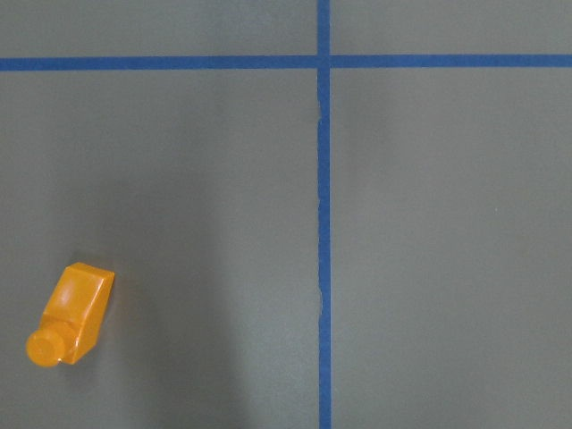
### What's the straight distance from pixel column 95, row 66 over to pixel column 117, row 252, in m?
0.146 m

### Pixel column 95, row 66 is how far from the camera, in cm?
32.0 cm

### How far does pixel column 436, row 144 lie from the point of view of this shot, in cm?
33.2 cm

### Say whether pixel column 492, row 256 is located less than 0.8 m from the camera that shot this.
yes

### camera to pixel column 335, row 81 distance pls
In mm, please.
327 mm

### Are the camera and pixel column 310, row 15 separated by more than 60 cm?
no

